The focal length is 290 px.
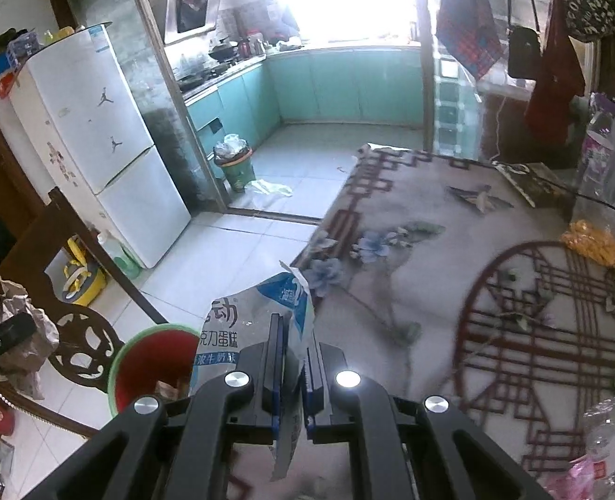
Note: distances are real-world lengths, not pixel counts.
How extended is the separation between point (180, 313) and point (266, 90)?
208.3 centimetres

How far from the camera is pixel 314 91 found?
2.372 meters

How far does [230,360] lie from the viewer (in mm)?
128

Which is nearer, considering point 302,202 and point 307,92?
point 302,202

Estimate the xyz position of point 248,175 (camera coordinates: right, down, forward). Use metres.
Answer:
(-0.409, -0.519, 1.927)

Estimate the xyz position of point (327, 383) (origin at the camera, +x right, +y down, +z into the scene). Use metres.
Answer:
(0.007, 0.041, 0.082)

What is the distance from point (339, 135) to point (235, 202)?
112.8 cm

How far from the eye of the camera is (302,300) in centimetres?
11.9

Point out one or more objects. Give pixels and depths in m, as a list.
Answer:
- blue-and-white snack wrapper [248,326]: 0.130 m

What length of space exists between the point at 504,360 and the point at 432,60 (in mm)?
951

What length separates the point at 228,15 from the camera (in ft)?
7.402

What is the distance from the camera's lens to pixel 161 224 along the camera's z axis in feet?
5.259

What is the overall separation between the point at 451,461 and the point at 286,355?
2.73 inches

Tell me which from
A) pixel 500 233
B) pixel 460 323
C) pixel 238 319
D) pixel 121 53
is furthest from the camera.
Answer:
pixel 121 53

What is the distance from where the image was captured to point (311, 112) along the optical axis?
2551mm

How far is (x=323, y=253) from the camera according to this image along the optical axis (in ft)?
1.411

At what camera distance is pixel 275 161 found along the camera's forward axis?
2.219 meters

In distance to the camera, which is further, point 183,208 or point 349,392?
point 183,208
